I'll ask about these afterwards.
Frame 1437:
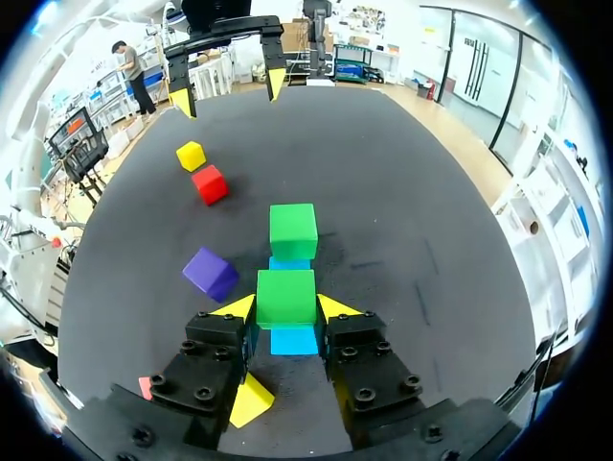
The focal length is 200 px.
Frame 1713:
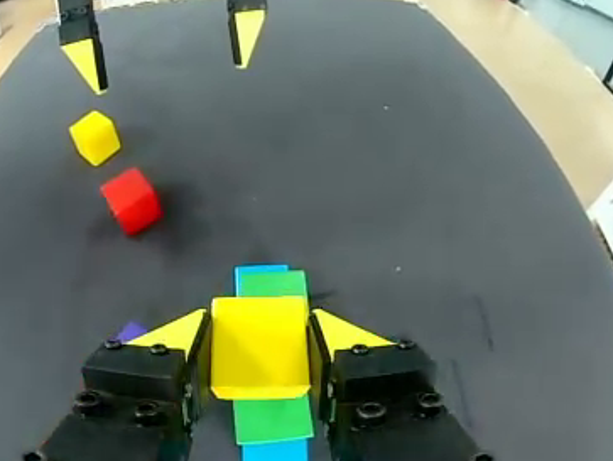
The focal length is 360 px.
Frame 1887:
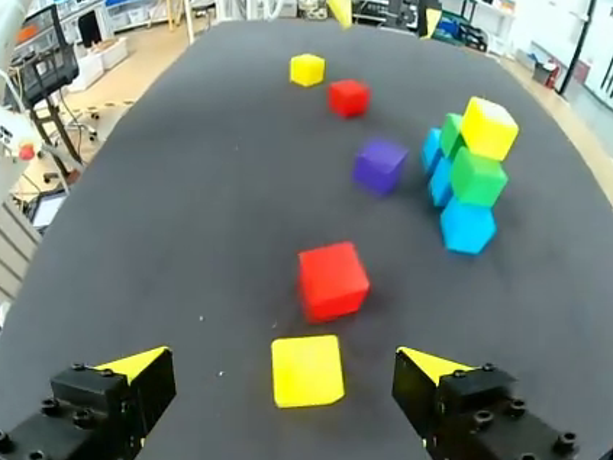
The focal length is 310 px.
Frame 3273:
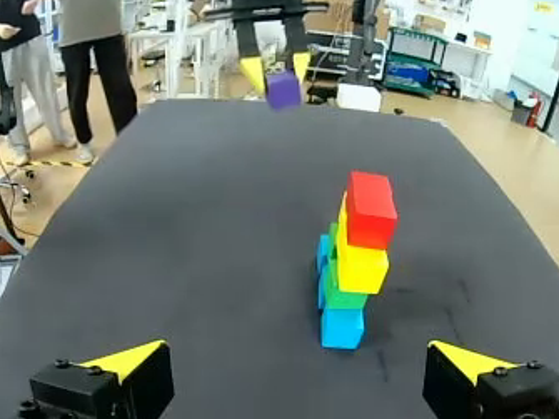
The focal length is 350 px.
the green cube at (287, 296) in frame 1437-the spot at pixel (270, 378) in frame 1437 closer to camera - The green cube at (287, 296) in frame 1437
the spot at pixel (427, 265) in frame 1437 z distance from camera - 6.6 inches
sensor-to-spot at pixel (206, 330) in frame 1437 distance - 2.5 inches
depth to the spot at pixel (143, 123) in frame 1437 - 96.4 inches
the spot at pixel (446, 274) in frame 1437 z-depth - 6.3 inches
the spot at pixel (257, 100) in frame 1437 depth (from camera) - 16.5 inches
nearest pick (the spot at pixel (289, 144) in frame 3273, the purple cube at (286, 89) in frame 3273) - The purple cube at (286, 89) in frame 3273
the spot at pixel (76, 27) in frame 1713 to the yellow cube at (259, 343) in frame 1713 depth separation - 1.8 inches
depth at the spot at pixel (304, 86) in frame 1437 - 19.0 inches
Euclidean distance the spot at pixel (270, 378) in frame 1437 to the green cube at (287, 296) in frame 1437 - 3.4 inches
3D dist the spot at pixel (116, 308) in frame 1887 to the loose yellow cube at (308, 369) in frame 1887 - 5.1 inches
